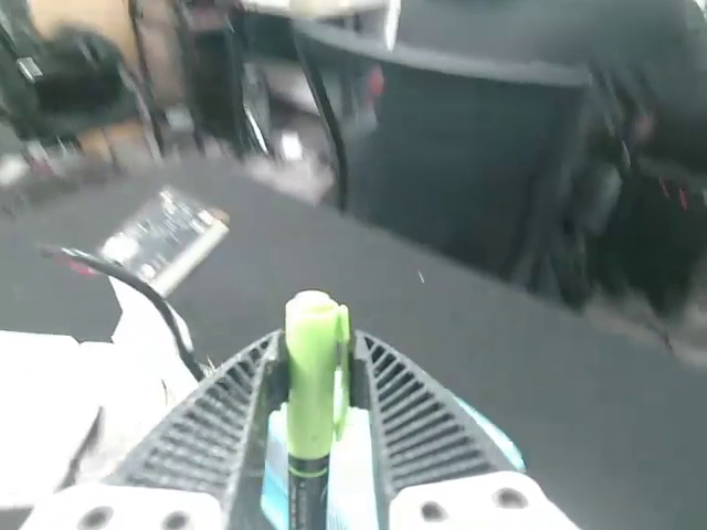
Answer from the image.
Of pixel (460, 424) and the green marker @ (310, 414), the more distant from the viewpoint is the green marker @ (310, 414).
